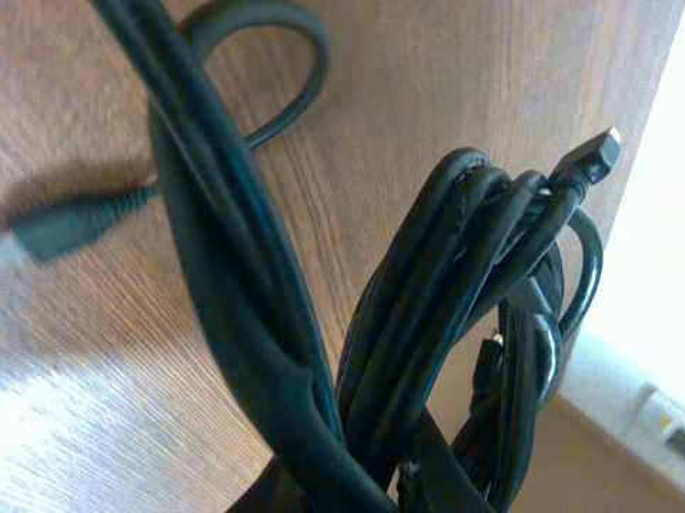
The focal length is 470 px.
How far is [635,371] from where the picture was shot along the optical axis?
0.704 m

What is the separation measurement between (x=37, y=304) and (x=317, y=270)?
0.139m

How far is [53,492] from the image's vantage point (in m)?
0.251

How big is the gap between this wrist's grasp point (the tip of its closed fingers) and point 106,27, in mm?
150

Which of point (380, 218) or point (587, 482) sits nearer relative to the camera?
point (380, 218)

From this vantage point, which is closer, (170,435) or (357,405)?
(357,405)

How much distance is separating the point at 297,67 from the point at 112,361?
16.2cm

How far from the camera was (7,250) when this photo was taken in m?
0.175

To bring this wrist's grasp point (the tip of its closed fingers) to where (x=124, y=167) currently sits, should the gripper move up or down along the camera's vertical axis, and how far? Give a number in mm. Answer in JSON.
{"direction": "up", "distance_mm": 68}

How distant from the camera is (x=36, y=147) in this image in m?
0.163

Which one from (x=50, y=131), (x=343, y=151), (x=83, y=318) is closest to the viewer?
(x=50, y=131)

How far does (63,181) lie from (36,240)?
2.5 cm

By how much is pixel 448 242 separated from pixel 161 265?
0.164 m

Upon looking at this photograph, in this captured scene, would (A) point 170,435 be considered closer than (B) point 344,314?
Yes

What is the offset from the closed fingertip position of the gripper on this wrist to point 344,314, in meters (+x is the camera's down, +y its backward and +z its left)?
(0.006, -0.227, 0.004)

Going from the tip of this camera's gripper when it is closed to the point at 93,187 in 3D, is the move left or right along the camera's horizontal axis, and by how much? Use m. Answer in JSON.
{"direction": "left", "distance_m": 0.100}

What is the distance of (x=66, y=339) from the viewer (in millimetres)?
208

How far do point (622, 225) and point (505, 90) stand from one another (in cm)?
37.7

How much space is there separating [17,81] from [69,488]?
21.2 cm

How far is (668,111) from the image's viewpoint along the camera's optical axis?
440mm

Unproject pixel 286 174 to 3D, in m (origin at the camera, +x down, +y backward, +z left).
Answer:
(-0.040, -0.230, 0.027)

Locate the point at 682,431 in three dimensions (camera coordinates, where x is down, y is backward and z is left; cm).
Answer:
(27.6, -68.5, -53.7)

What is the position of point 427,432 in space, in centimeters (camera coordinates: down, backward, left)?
(2.9, -7.5, -1.4)

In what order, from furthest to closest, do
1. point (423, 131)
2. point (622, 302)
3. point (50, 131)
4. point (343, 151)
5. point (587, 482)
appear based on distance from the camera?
point (587, 482), point (622, 302), point (423, 131), point (343, 151), point (50, 131)

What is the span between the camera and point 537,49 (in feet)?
0.958

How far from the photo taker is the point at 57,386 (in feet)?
0.718

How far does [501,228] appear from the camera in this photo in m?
0.090
